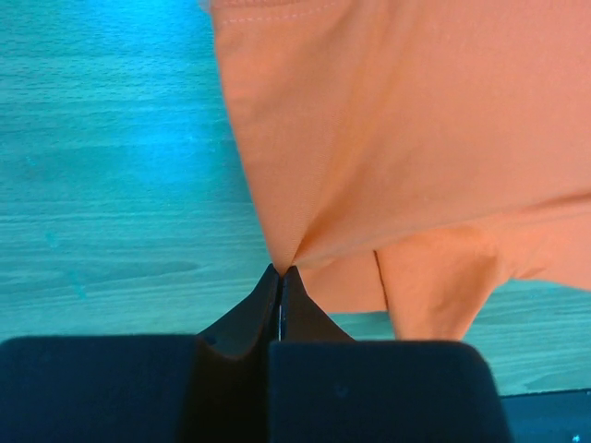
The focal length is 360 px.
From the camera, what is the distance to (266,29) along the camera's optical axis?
0.530ft

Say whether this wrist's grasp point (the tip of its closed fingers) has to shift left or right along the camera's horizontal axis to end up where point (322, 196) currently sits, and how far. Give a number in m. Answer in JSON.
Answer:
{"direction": "right", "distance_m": 0.020}

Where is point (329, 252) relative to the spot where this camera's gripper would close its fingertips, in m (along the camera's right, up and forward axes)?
(0.025, 0.003, 0.065)

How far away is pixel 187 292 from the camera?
24.0 centimetres

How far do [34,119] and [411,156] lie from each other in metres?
0.192

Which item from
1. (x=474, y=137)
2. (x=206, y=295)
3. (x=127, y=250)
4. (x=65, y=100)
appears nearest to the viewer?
(x=65, y=100)

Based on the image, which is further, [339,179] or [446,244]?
[446,244]

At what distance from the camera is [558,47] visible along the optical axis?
0.178 meters

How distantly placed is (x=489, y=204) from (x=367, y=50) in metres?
0.117

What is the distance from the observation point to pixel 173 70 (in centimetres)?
16.9

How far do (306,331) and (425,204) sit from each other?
152 millimetres

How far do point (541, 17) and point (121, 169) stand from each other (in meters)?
0.222

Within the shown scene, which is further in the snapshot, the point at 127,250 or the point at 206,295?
the point at 206,295

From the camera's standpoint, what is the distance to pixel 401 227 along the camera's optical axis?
0.215m

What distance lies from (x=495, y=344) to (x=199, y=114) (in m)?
0.295

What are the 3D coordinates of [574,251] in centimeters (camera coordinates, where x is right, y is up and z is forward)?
(18.9, -1.7, 24.4)

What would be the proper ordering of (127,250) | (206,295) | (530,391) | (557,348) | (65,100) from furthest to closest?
(530,391) → (557,348) → (206,295) → (127,250) → (65,100)

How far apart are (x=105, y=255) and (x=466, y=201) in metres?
0.219

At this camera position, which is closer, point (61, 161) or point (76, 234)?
point (61, 161)

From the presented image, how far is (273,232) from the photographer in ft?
0.659

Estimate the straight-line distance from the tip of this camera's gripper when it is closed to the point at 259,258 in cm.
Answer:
8.5

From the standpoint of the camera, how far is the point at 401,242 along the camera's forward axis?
22.8 centimetres

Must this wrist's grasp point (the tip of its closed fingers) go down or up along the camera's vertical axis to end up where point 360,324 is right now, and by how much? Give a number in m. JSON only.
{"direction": "down", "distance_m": 0.056}

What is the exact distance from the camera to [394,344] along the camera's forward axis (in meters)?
0.033

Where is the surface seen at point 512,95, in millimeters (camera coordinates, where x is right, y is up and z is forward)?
(112, 68, 188)

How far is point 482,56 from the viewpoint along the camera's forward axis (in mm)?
176

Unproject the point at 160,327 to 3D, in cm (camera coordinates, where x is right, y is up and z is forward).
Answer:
(-9.7, -7.2, 25.5)
